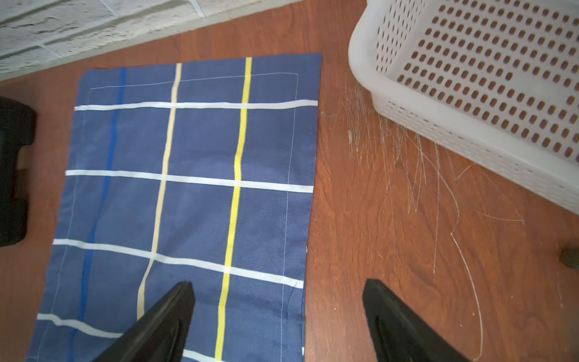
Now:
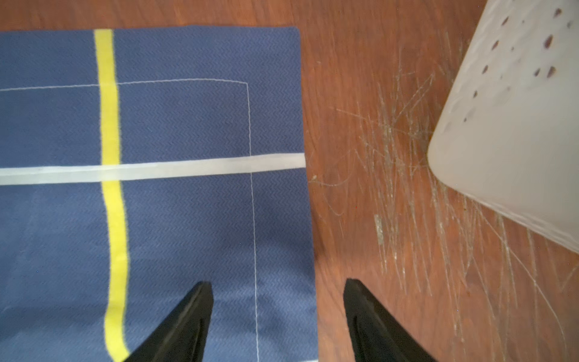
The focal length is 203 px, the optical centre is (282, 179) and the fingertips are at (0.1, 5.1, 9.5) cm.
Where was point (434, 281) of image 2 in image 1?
[376, 164]
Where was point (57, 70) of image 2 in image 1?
[232, 71]
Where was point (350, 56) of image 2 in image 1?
[343, 63]
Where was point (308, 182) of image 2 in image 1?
[318, 113]
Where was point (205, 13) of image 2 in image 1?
[285, 49]
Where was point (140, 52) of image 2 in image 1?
[260, 64]
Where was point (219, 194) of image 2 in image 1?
[281, 115]
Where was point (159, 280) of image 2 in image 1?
[255, 145]
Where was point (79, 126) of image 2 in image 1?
[236, 90]
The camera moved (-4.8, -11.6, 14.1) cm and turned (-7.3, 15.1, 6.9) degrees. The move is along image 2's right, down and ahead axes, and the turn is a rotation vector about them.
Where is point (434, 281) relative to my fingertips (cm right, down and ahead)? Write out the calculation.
Match in image 1: (376, 164)
Lens distortion: small
Corrected for the turn = (376, 164) rotated by (7.3, -15.1, -6.9) degrees = (314, 132)
Disparity in y = 132 − 281 = -149 px
Pixels from centre = 132 − 179 = -47 px
Depth = (focal length × move down − pixels from centre × move ahead) ÷ disparity = (203 × (-11.6) − (-47) × 14.1) ÷ (-149) = (-2354.8 − (-662.7)) ÷ (-149) = -1692.1 ÷ (-149) = 11.4 cm
Right of the camera ≈ 8.5 cm
Down from the camera ≈ 5.3 cm
Offset = (right, down, depth) − fingertips = (8.5, 5.3, 11.4) − (0.1, 5.1, 9.5) = (8.4, 0.2, 1.9) cm
If I closed now, would that point be between the fingertips? no
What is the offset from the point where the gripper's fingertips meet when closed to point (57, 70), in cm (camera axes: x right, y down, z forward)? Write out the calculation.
Match in image 1: (232, 71)
Lens distortion: small
Corrected for the turn = (232, 71) rotated by (7.3, -15.1, -6.9) degrees = (144, 31)
Disparity in x = 144 − 57 = 87 px
Pixels from centre = 144 − 282 = -138 px
Depth = (focal length × move right − pixels from centre × move ahead) ÷ disparity = (203 × (-4.8) − (-138) × 14.1) ÷ 87 = (-974.4 − (-1945.8)) ÷ 87 = 971.4 ÷ 87 = 11.2 cm
Right of the camera ≈ -12.5 cm
Down from the camera ≈ -5.7 cm
Offset = (right, down, depth) − fingertips = (-12.5, -5.7, 11.2) − (0.1, 5.1, 9.5) = (-12.6, -10.8, 1.7) cm
If I closed now, would that point be between the fingertips? no
